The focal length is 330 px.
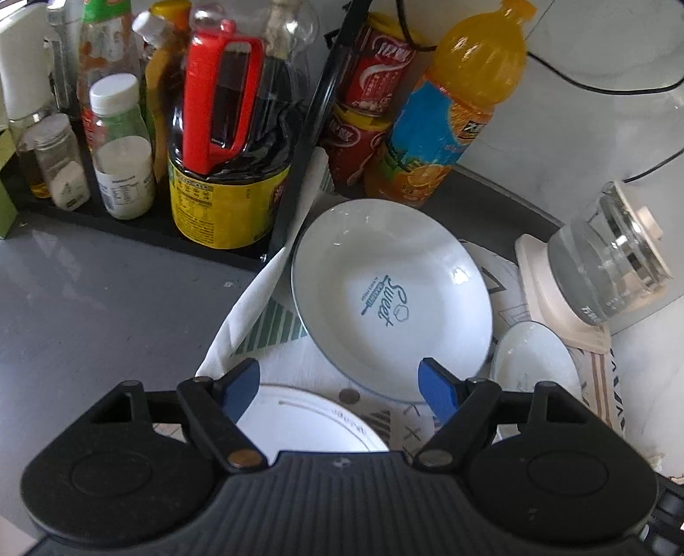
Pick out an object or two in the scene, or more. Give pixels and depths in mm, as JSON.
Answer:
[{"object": "white gold-trimmed plate", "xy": [309, 427], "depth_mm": 216}]

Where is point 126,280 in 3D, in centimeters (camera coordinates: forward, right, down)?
(23.9, -18.8, 0.1)

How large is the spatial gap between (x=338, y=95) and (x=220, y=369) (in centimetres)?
27.3

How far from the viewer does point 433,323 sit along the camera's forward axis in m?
0.318

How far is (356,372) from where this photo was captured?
9.89 inches

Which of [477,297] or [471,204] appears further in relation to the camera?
[471,204]

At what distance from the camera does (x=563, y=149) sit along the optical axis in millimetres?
348

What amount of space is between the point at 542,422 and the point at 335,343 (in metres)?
0.207

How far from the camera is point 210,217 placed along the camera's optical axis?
22.2 cm

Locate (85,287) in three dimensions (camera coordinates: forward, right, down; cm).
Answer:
(22.1, -22.7, 0.7)

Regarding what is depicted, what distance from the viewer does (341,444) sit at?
216 mm

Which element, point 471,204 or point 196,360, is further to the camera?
point 471,204

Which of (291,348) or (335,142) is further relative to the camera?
(335,142)

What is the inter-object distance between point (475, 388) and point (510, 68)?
0.889 feet

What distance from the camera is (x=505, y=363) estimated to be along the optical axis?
1.033 ft

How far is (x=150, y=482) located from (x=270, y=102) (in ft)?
0.640

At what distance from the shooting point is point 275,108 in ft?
0.581

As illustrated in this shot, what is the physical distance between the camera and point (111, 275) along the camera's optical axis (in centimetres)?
23.5
